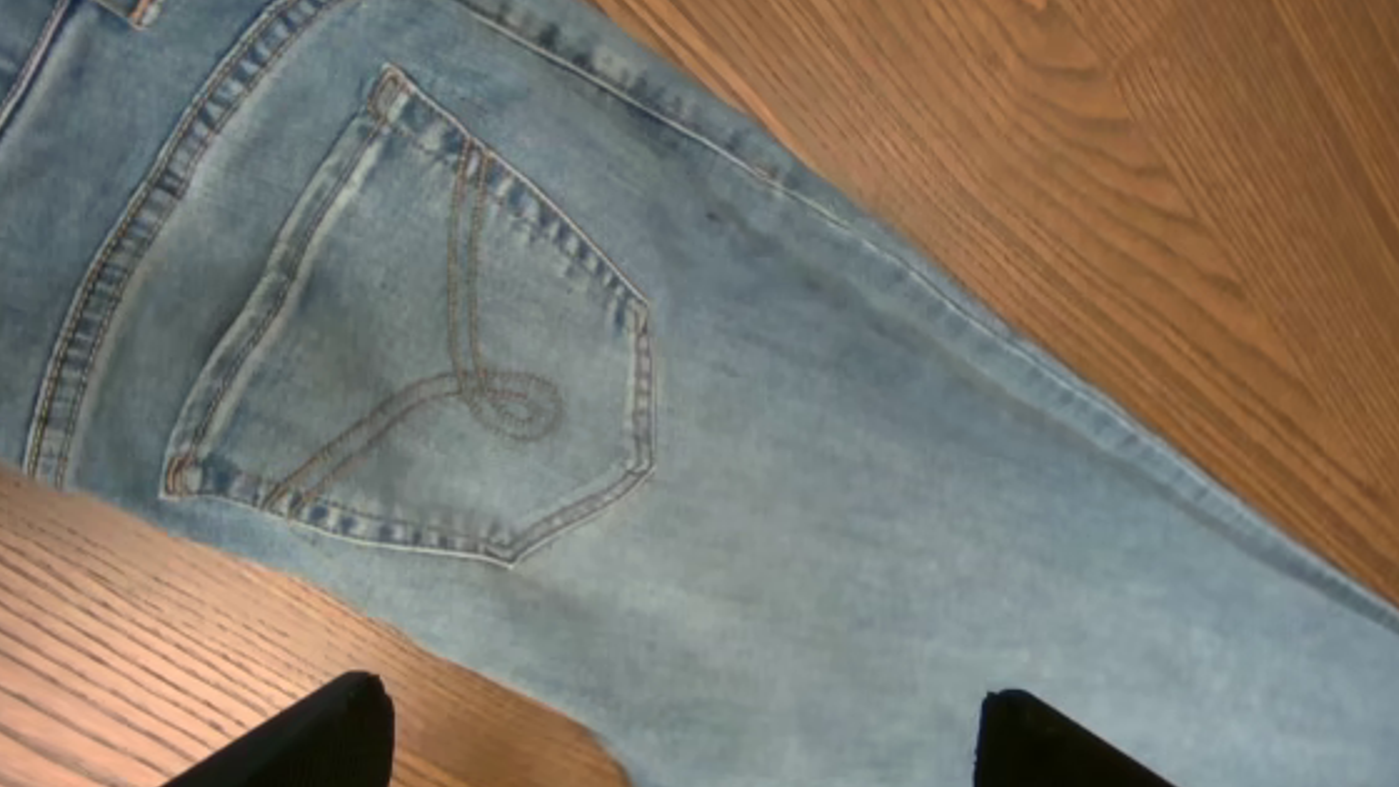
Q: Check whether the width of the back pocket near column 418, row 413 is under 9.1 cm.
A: No
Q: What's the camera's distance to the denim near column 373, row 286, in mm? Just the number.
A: 280
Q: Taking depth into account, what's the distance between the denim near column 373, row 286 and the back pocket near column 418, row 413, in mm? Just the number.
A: 47
